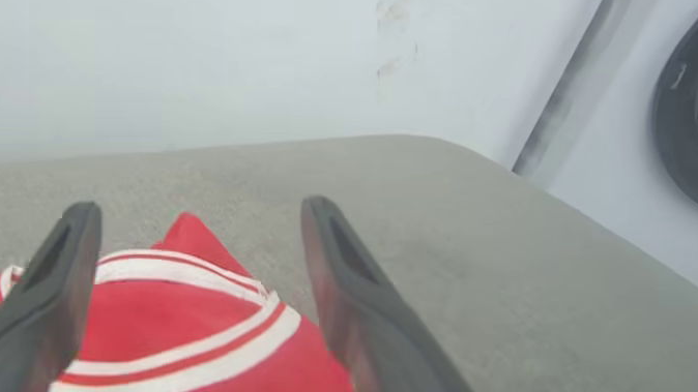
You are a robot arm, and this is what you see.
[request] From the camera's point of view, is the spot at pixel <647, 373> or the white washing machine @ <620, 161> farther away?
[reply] the white washing machine @ <620, 161>
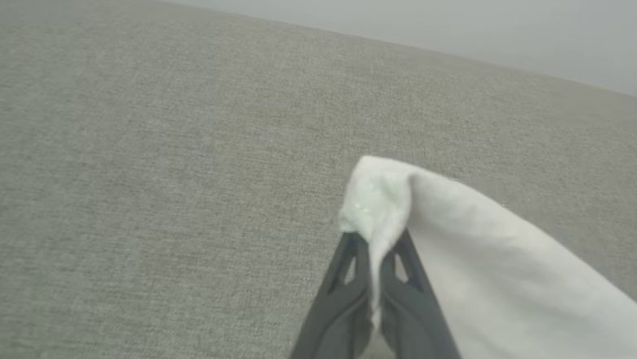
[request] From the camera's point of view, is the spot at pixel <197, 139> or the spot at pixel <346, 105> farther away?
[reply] the spot at pixel <346, 105>
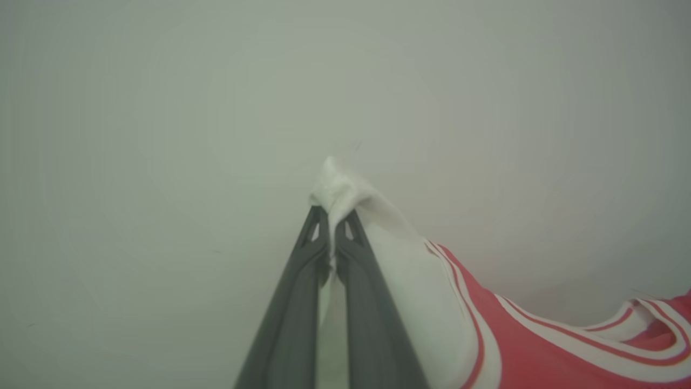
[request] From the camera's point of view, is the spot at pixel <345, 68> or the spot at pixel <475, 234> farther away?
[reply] the spot at pixel <475, 234>
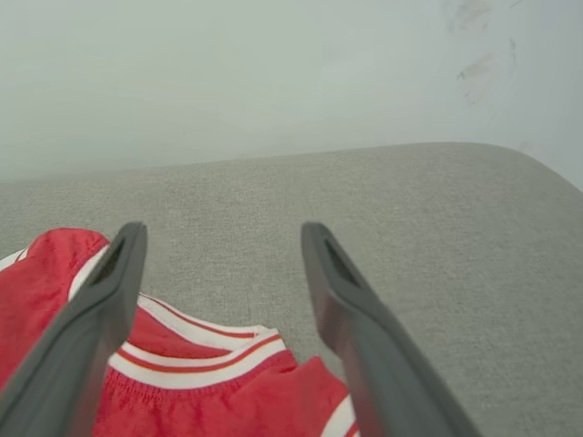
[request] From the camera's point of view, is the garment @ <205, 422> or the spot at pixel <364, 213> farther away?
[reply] the spot at pixel <364, 213>
